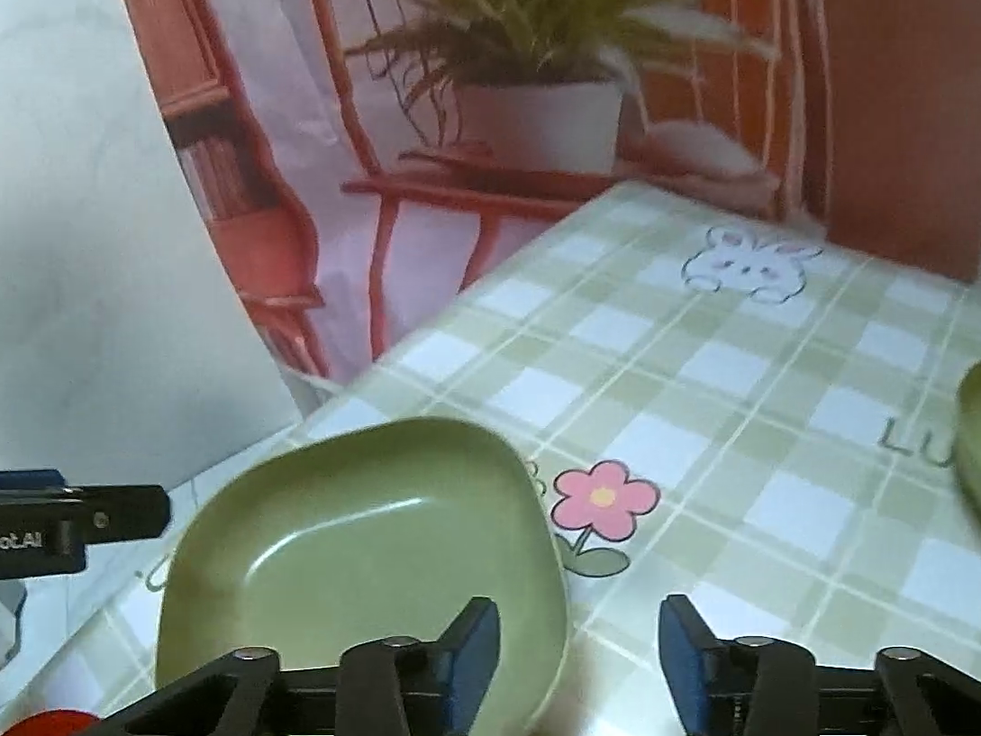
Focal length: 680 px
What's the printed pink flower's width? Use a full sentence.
The printed pink flower is approximately 42 millimeters in width.

